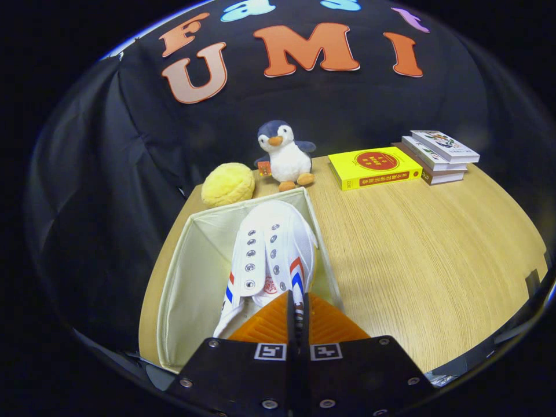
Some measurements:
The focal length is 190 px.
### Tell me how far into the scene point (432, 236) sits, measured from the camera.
0.296m from the camera.

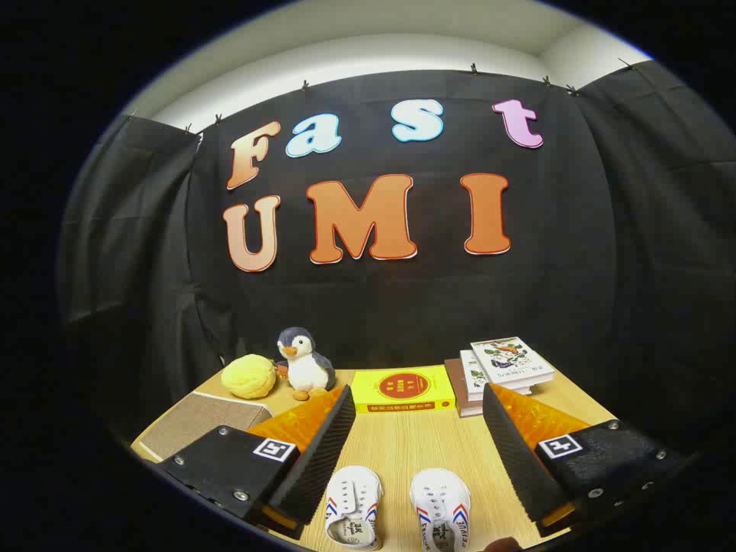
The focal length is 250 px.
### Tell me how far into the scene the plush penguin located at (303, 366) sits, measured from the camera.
0.615m from the camera.

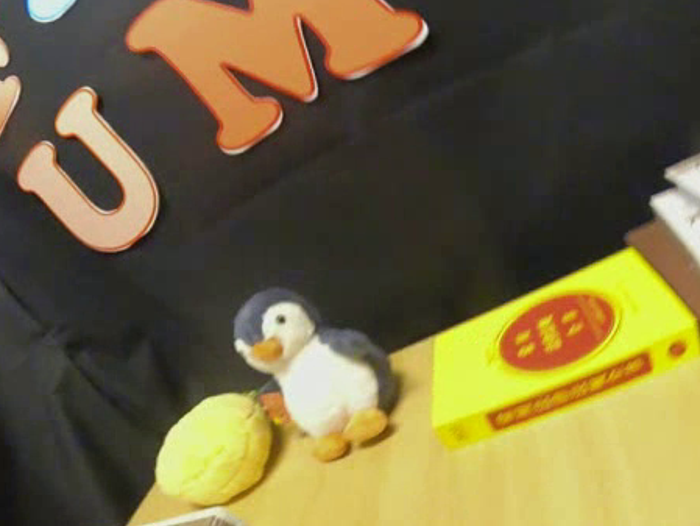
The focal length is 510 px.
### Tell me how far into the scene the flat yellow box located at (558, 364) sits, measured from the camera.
0.442m from the camera.

